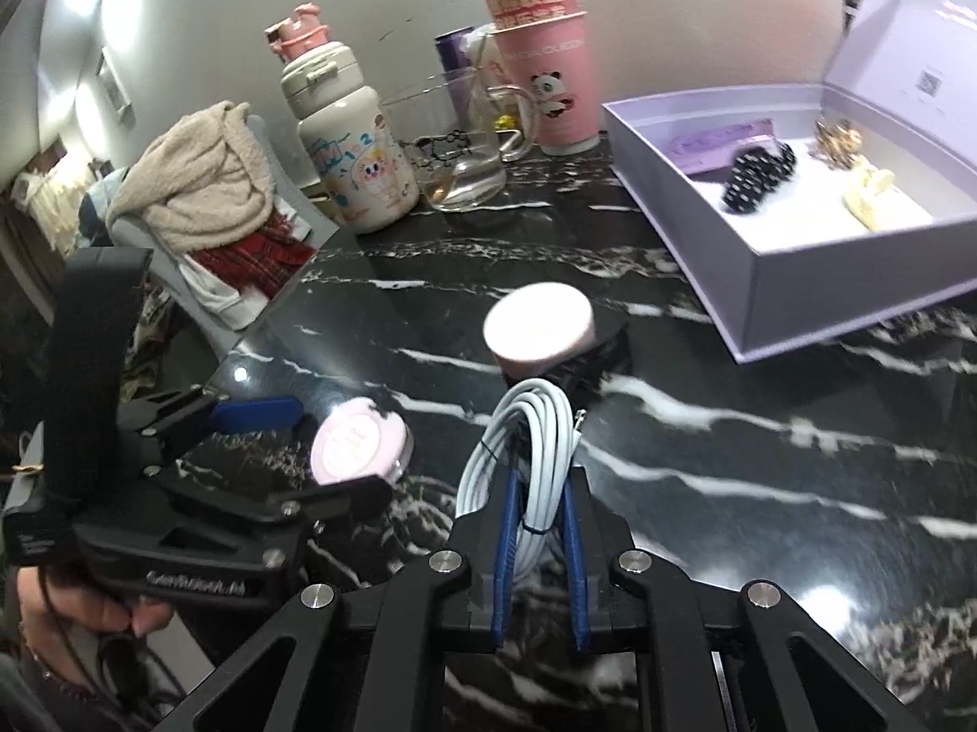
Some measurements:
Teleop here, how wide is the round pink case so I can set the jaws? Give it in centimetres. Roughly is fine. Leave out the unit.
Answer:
5
